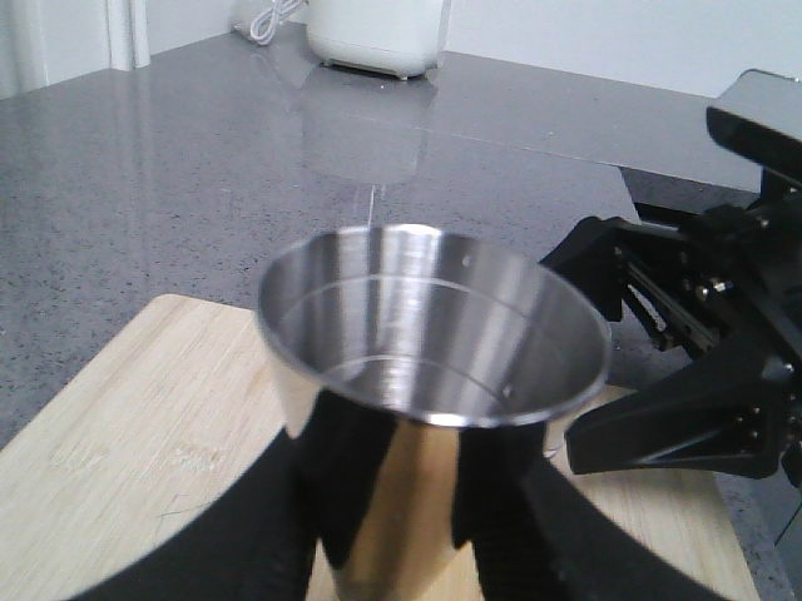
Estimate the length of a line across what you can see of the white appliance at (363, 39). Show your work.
Real size: about 20.4 cm
Edges: (308, 39), (444, 39)
Apparent size = 444 - 308 = 136 px
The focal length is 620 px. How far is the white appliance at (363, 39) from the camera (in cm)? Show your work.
Distance = focal length * real size / apparent size = 620 * 20.4 / 136 = 93.0 cm
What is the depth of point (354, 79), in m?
0.902
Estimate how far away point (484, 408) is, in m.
0.111
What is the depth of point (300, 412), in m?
0.077
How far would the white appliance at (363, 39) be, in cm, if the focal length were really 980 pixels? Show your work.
Distance = focal length * real size / apparent size = 980 * 20.4 / 136 = 147.0 cm
